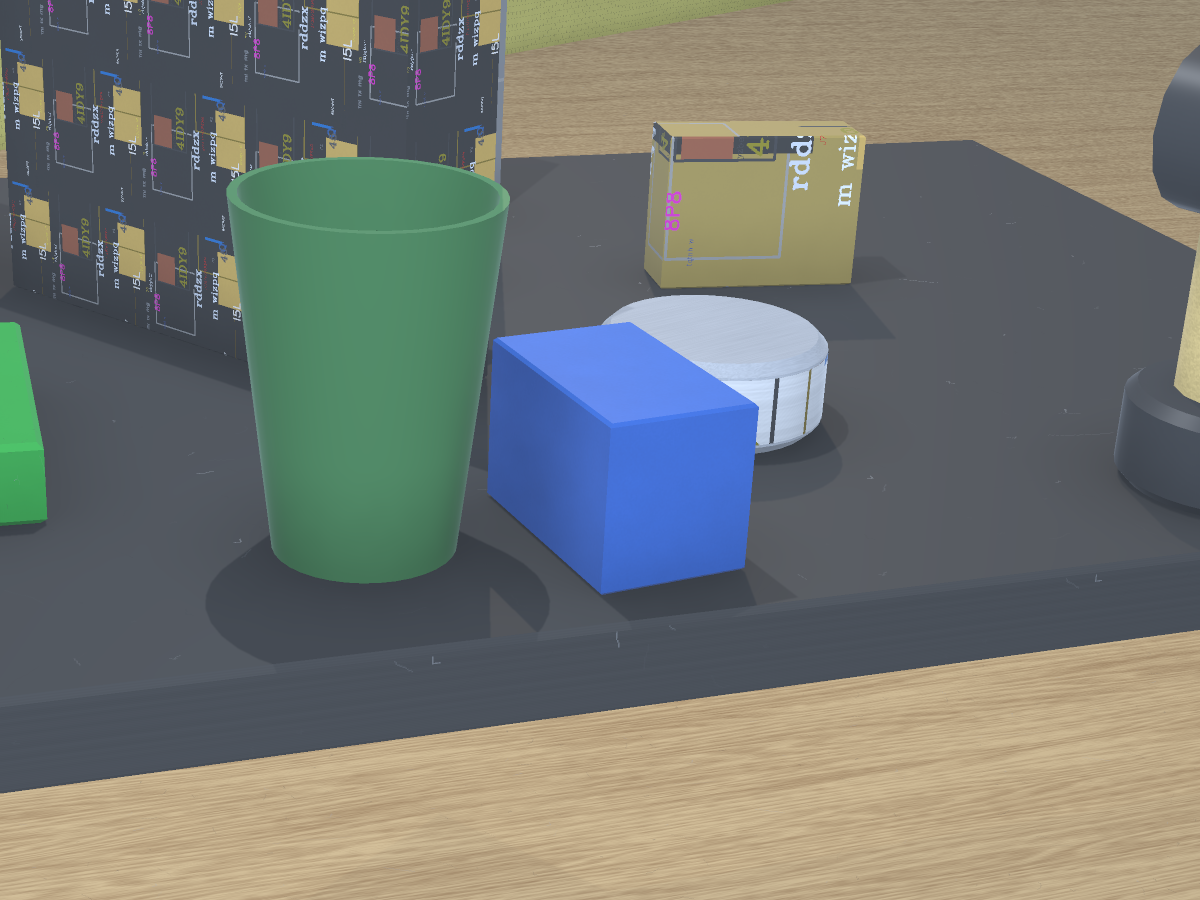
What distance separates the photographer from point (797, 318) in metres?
0.79

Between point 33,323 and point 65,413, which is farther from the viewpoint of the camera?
point 33,323

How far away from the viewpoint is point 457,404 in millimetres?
628

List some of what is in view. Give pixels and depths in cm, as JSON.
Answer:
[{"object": "block", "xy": [621, 455], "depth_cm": 62.5}]

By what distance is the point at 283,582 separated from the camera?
0.64m

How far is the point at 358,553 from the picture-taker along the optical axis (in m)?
0.64

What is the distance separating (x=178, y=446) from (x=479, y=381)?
0.479 feet

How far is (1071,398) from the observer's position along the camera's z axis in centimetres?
82.7

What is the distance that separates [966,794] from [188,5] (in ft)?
4.47

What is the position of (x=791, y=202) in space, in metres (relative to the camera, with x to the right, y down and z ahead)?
(0.085, -0.109, 0.926)

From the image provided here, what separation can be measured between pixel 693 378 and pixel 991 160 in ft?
1.87

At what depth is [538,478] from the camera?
26.35 inches

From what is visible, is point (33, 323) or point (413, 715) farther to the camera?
point (33, 323)

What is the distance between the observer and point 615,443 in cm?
62.3

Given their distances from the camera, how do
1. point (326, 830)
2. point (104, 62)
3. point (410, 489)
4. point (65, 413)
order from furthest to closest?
point (326, 830), point (104, 62), point (65, 413), point (410, 489)

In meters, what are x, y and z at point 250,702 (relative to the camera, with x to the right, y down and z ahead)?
(-0.099, 0.071, 0.590)

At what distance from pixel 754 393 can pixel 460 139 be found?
14.1cm

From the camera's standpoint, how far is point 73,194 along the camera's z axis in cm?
84.3
